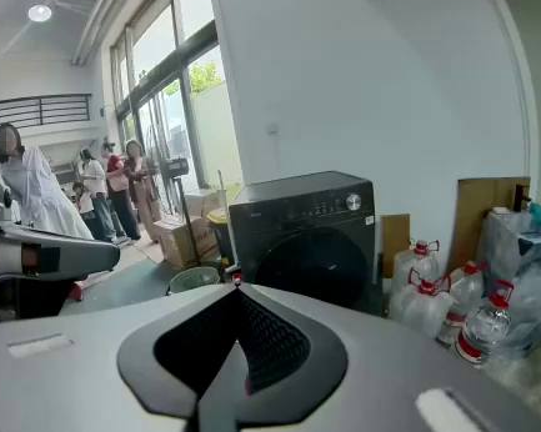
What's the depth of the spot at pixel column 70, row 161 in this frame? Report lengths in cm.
314.5 centimetres

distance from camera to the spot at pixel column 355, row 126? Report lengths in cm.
117.5 centimetres

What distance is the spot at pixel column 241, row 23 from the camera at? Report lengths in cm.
117.0 centimetres

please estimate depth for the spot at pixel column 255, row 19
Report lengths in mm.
1116 millimetres

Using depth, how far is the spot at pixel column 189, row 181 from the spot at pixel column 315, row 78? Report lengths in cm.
213.0 centimetres

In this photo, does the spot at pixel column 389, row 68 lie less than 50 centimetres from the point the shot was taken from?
no

